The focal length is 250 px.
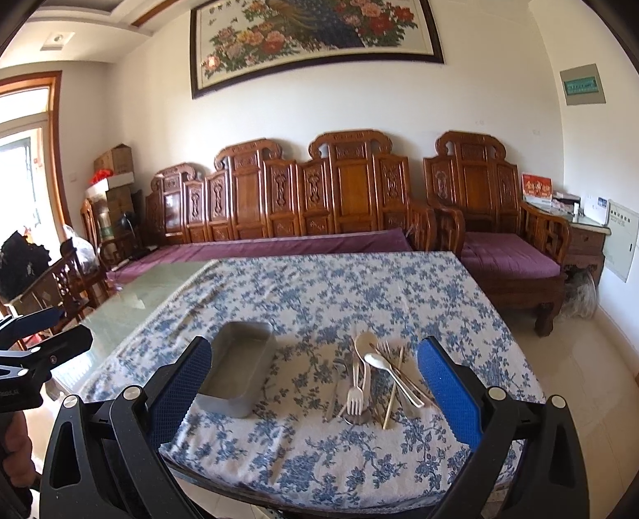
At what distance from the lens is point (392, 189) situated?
57.68 inches

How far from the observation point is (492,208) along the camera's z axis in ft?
4.380

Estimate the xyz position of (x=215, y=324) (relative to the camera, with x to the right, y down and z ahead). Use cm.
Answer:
(-27.0, 16.8, 60.4)

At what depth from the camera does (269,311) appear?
2.113 feet

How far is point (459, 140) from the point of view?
1.306 m

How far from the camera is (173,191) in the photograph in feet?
5.792

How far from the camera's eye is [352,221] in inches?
60.82

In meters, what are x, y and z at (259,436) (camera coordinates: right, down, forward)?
(-0.092, 0.270, 0.313)

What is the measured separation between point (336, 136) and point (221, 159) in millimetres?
821

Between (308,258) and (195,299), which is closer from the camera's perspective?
(195,299)

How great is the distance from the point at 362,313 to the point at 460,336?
0.786ft

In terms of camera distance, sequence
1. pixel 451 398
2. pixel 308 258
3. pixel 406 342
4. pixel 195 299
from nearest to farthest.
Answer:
1. pixel 451 398
2. pixel 406 342
3. pixel 195 299
4. pixel 308 258

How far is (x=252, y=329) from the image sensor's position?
523 millimetres

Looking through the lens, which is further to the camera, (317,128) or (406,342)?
(317,128)

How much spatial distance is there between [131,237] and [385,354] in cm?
206.7

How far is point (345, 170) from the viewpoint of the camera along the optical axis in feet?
4.927

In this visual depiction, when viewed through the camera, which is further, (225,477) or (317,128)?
(317,128)

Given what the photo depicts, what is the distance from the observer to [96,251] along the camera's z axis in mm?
1397

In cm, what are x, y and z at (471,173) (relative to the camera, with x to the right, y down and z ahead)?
(96.0, -55.6, 133.5)

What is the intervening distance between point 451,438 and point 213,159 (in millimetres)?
1994

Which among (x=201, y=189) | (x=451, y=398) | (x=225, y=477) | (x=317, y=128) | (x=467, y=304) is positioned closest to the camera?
(x=451, y=398)

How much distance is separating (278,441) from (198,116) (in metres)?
2.050

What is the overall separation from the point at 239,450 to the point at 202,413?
0.107 m
